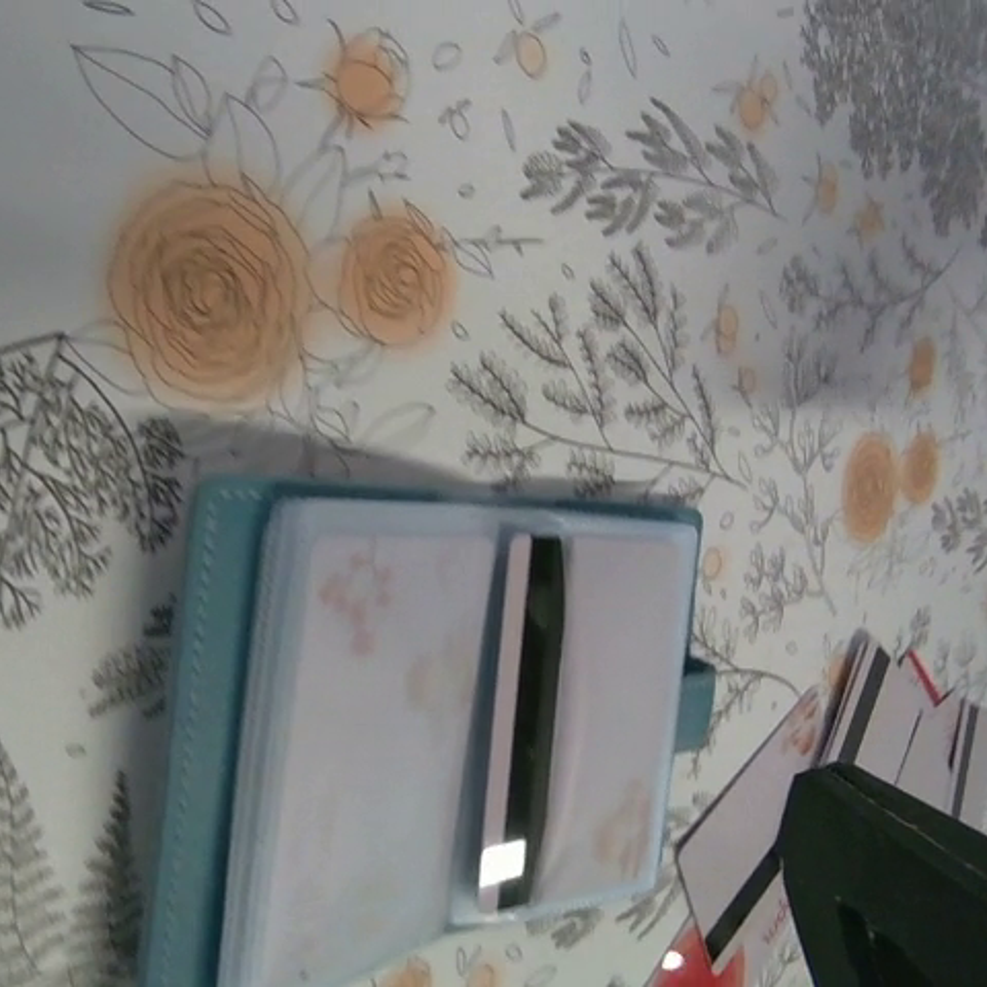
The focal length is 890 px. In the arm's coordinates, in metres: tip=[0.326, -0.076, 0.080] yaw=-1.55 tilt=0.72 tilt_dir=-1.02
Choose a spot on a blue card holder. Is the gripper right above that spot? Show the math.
Blue card holder: pixel (233, 498)
Going straight down, the gripper lands at: (117, 656)
Error right in the image: about 0.016 m
Error up in the image: about 0.028 m
Image right, in the arm's axes = (cos(yaw), sin(yaw)) = (cos(-1.55), sin(-1.55)) = (0.021, -1.000)
Image up, in the arm's axes = (-sin(yaw), cos(yaw)) = (1.000, 0.021)
Move = error right * image right + error up * image up = 0.016 * (0.021, -1.000) + 0.028 * (1.000, 0.021) = (0.028, -0.015) m
New position = tip + move = (0.326, -0.076) + (0.028, -0.015) = (0.354, -0.091) m
Distance to move = sqrt(0.028^2 + (-0.015)^2) = 0.032 m
Lined up (within 0.02 m)? 0.032 >= 0.02, so no
